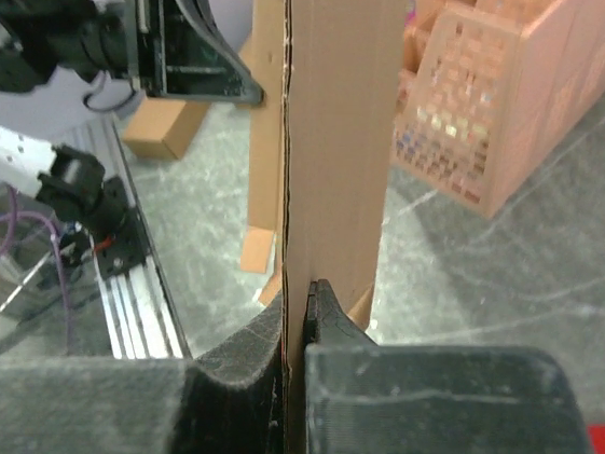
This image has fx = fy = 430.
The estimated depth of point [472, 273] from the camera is 509 mm.
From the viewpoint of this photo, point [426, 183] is 594 mm away.
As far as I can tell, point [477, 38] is 357 mm from the camera.
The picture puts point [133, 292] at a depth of 628 mm.
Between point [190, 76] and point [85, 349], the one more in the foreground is point [190, 76].
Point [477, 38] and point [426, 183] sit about 259 mm from each other.
